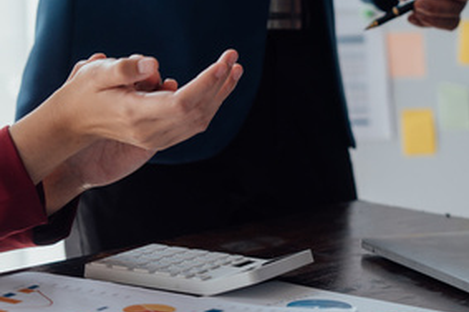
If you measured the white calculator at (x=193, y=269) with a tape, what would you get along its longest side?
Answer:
Approx. 0.2 metres
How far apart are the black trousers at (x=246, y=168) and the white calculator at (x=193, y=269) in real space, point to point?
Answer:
Approx. 0.4 metres
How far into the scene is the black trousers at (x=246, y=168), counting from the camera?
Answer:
Approx. 1.9 metres
